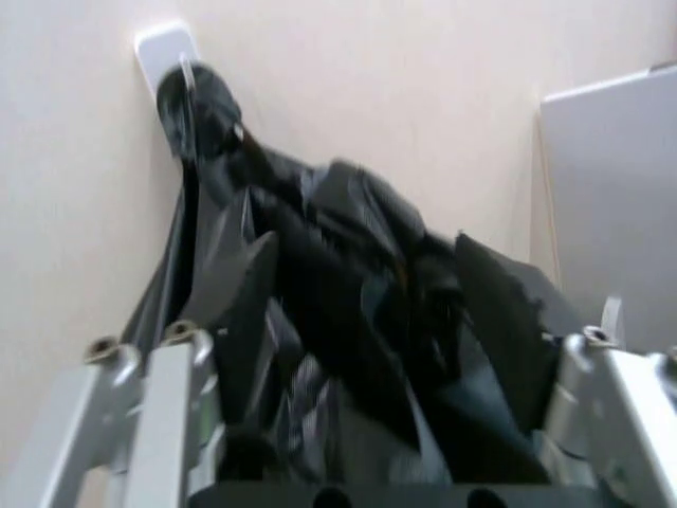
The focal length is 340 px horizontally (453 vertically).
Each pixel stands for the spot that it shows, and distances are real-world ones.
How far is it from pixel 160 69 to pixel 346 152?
0.21m

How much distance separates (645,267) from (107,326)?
844mm

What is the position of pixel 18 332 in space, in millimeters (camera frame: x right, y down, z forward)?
(-250, 44, 266)

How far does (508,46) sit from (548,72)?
0.14m

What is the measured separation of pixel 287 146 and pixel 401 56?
205mm

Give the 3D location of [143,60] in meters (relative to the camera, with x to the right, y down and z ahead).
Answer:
(-0.172, -0.130, 0.301)

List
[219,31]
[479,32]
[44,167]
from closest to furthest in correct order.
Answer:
[44,167] → [219,31] → [479,32]

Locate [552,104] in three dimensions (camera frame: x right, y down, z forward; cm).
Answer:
(42.1, -22.4, 66.6)

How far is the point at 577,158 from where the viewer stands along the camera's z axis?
662 mm

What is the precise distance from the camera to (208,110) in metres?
0.29

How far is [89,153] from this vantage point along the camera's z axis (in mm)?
286

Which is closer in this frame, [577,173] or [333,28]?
[333,28]

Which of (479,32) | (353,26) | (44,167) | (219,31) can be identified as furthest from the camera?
(479,32)

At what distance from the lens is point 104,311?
0.30 m

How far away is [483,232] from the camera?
1.956 feet

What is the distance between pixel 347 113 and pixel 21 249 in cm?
33.4

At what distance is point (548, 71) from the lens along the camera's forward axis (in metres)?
0.69

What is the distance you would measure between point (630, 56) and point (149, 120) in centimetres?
115.2

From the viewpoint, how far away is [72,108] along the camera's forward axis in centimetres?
27.8

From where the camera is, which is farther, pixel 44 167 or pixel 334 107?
pixel 334 107

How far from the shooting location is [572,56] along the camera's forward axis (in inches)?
29.31

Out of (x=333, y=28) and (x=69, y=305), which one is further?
(x=333, y=28)

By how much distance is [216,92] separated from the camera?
296mm
